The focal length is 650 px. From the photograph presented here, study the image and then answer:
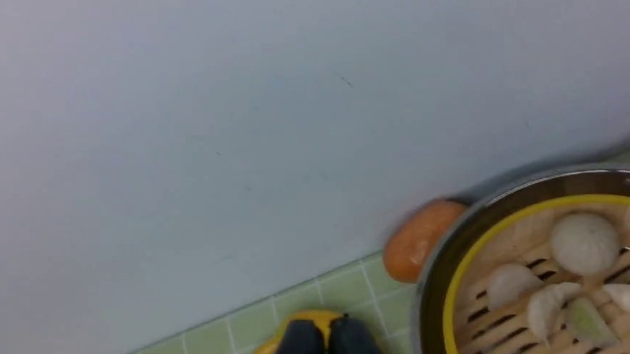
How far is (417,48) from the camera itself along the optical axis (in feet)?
1.469

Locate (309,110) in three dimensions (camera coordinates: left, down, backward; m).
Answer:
(0.004, -0.047, -0.463)

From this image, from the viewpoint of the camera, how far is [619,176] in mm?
517

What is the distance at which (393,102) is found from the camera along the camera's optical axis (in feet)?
1.590

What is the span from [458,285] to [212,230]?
0.203 metres

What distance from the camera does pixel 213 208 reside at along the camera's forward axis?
1.683 ft

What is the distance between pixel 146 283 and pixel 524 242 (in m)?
0.323

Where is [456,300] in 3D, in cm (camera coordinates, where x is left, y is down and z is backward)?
(-11.0, 9.6, -50.3)

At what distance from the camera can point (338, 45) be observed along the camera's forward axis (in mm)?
425

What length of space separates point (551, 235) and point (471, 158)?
0.092 m

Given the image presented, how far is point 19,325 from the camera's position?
0.558 metres

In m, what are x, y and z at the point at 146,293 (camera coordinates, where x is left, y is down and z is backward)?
(0.151, 0.105, -0.578)

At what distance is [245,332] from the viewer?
62.0 centimetres

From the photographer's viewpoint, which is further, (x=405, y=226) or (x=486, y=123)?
(x=405, y=226)

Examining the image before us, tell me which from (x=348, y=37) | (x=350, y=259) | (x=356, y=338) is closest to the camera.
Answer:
(x=356, y=338)

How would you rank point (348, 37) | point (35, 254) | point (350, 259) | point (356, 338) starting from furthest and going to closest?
1. point (350, 259)
2. point (35, 254)
3. point (348, 37)
4. point (356, 338)

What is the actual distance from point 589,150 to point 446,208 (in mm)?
150

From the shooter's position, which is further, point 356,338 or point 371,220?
point 371,220

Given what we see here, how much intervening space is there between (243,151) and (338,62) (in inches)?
3.79

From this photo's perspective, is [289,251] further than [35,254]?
Yes

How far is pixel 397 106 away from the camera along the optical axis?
48.8 cm

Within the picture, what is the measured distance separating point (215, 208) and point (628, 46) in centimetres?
34.5

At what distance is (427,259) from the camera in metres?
0.528
